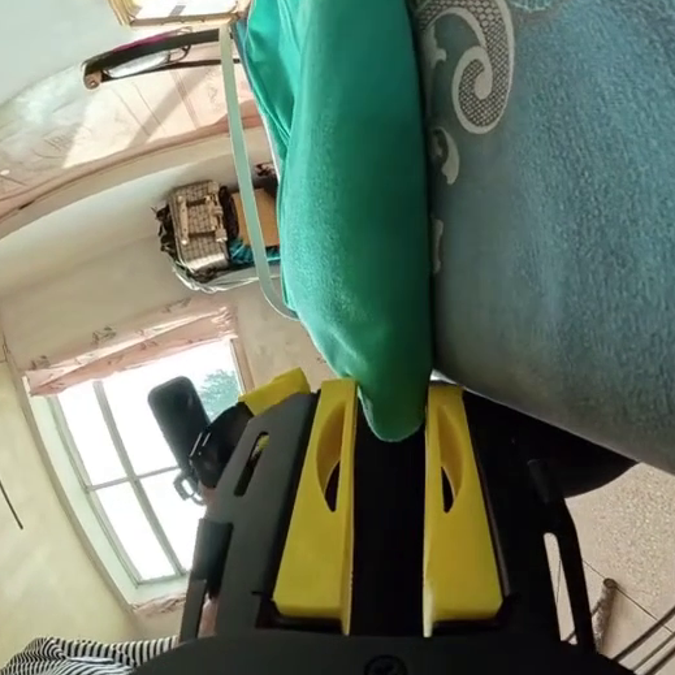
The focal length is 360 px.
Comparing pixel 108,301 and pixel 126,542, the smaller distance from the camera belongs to pixel 108,301.
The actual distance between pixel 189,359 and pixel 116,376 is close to 0.73 m.
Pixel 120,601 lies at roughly 2.88 m from the camera.
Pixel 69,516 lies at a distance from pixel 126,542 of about 0.70 m.
